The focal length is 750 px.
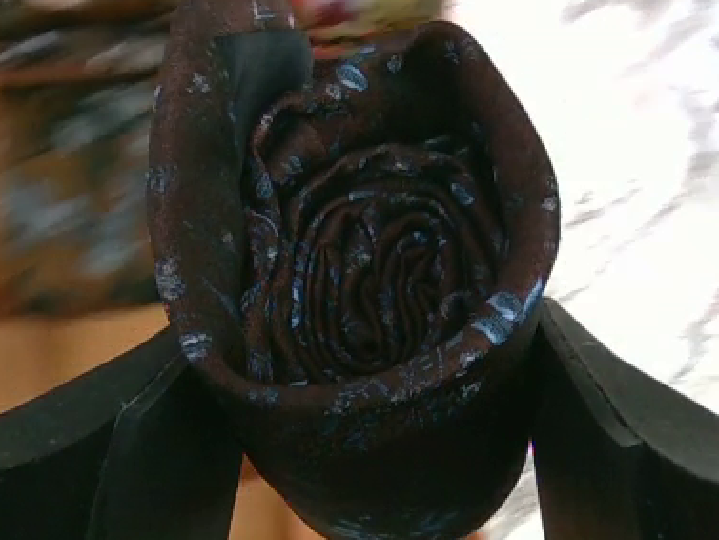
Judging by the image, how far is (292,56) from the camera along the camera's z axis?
0.134 metres

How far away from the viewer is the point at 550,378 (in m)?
0.113

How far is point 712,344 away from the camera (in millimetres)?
452

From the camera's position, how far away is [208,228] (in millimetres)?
116

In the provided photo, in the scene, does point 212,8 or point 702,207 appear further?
point 702,207

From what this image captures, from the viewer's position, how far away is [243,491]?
1.169ft

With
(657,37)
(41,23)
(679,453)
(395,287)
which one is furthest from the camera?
(657,37)

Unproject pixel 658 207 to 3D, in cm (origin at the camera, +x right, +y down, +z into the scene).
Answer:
(17.1, -3.6, 41.4)

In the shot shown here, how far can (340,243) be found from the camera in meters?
0.125

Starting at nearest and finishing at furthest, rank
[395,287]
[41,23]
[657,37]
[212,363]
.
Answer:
1. [212,363]
2. [395,287]
3. [41,23]
4. [657,37]

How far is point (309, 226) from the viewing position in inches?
5.01

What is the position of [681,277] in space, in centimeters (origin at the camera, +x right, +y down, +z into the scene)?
(19.2, 0.5, 43.2)

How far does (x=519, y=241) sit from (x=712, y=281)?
1.266ft

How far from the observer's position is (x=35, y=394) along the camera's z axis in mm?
321

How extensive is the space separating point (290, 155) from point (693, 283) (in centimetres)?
37.2

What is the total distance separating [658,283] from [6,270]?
33.7cm

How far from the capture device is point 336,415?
9.1 centimetres

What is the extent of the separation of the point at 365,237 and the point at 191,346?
0.122 ft

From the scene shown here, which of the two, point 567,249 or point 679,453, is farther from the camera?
point 567,249

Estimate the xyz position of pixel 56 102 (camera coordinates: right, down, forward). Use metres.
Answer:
(-0.096, -0.053, 0.241)

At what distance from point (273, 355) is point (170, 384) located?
0.026 m

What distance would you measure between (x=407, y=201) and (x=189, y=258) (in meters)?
0.038

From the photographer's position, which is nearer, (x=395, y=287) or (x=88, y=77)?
(x=395, y=287)
